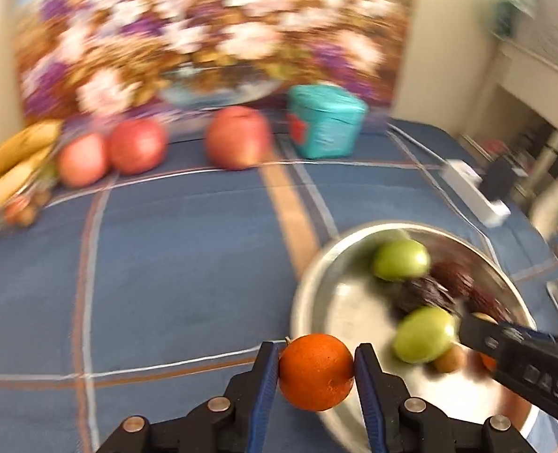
farther of the surface at (311,299) and the surface at (181,172): The surface at (181,172)
range delta the surface at (415,216) minus the surface at (235,396): 222 mm
deeper of the surface at (282,161) and the surface at (369,294): The surface at (282,161)
measured depth of the surface at (414,290): 205 mm
3D dist the surface at (369,294) to the surface at (414,290): 41 mm
